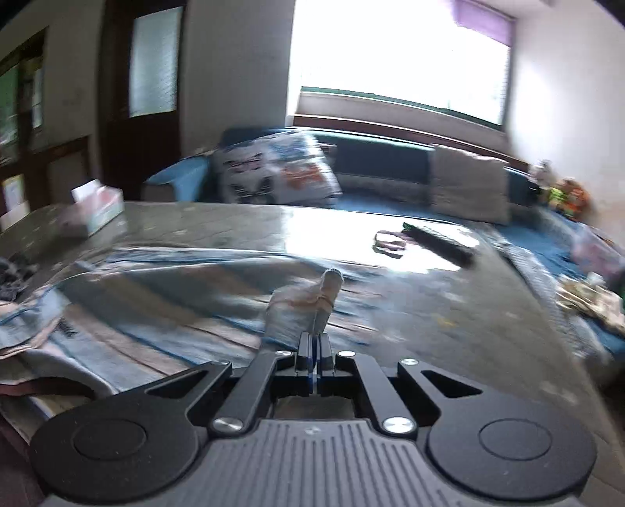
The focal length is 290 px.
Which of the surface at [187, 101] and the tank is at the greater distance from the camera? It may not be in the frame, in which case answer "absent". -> absent
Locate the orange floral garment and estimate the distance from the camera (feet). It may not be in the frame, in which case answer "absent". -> absent
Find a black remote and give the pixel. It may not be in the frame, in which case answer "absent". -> [441, 238]
